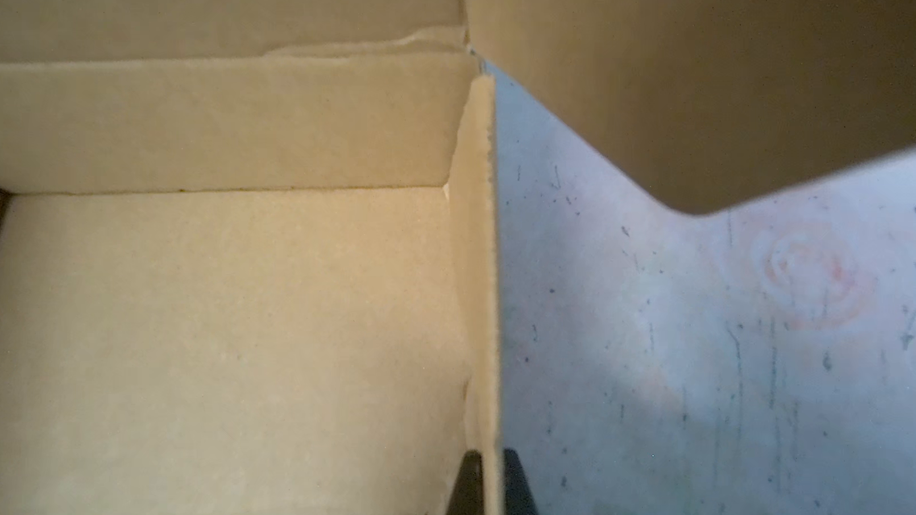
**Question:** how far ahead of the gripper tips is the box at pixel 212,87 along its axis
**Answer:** Estimated 31mm.

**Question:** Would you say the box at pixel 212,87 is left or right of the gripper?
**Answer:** Pretty sure it's left.

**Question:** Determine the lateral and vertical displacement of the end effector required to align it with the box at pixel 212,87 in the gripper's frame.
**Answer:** Move 60mm left and 80mm up.

